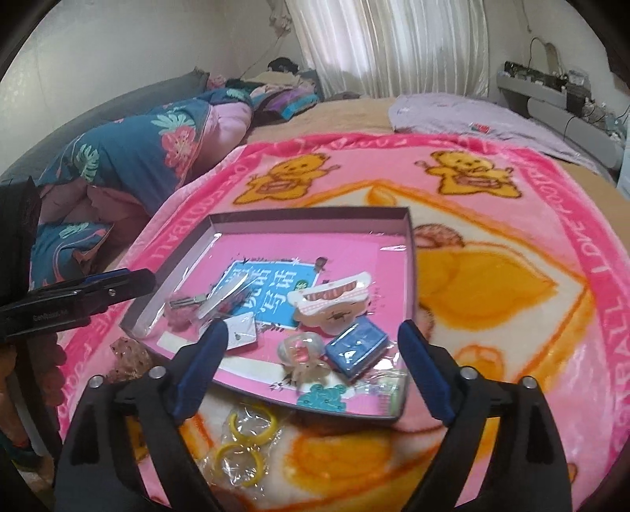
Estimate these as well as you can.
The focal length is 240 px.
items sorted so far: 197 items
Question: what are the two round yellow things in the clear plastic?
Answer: they look like a pair of yellow rings or bangles in a clear bag.

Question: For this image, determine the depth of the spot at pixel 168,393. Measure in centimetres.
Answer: Close to 6 cm.

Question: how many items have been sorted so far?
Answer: 197 items

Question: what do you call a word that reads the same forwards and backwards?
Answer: a palindrome

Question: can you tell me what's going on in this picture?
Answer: a gripper is held over a bed with a pink teddy bear blanket, where an open box with a pink inside holds a bunch of small items, many of them in clear wrapping.

